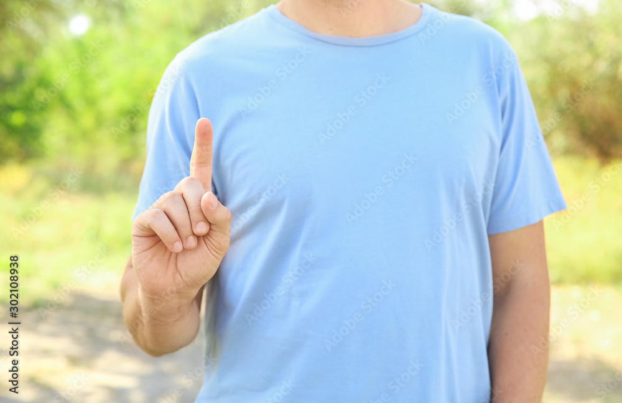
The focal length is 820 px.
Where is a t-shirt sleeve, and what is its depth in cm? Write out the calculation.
Position in the image: (521, 162)
Edges: (515, 58), (525, 225)
Apparent size = sqrt((525 - 515)^2 + (225 - 58)^2) = 167 px
True size ≈ 21.0 cm
Depth = focal length * true size / apparent size = 820 * 21.0 / 167 = 103.1 cm
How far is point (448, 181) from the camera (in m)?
0.979
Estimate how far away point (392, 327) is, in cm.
96.5
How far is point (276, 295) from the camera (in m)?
0.990
